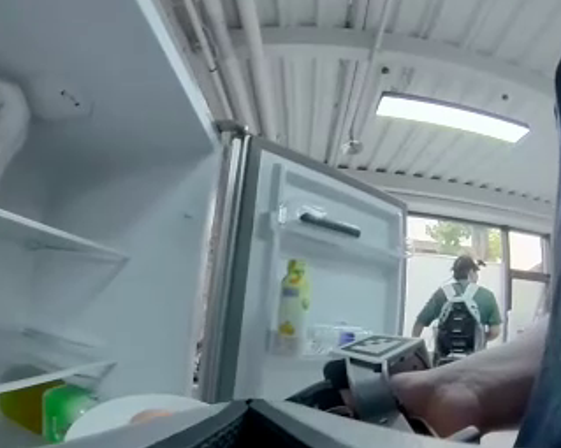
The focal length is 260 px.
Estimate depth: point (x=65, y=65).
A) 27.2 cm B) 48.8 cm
A)
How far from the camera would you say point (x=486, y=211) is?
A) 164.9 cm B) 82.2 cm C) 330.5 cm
C)
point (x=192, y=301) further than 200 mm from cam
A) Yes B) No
A)
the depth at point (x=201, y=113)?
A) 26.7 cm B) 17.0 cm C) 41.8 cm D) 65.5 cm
C)
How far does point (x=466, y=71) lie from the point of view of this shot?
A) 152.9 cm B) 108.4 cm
A)
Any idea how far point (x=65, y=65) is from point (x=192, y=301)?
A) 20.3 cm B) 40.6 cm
B)
